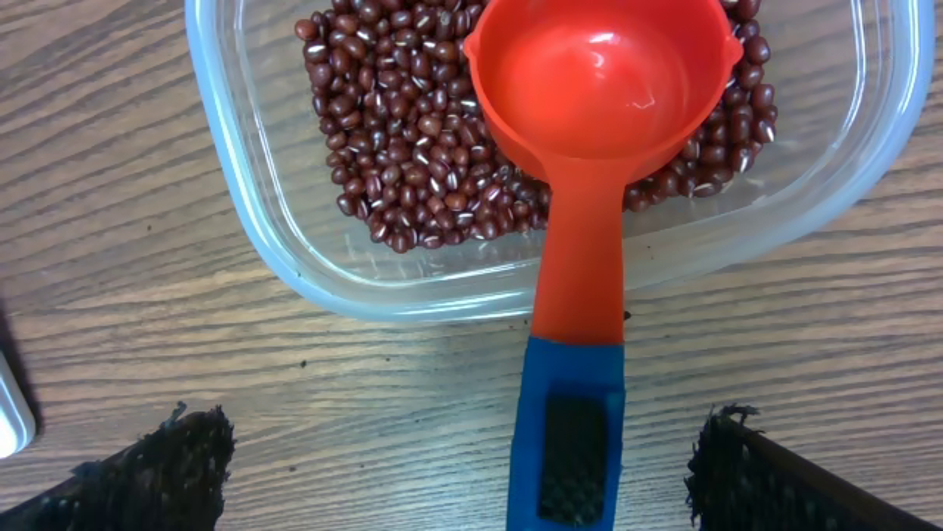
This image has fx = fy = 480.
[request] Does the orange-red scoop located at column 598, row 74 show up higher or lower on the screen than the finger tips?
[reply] higher
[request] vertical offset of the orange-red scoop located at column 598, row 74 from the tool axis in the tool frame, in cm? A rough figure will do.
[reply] up: 6 centimetres
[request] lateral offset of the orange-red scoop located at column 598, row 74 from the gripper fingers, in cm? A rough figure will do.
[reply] right: 4 centimetres
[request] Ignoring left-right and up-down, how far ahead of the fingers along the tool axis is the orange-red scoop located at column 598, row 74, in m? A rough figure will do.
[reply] 0.08 metres
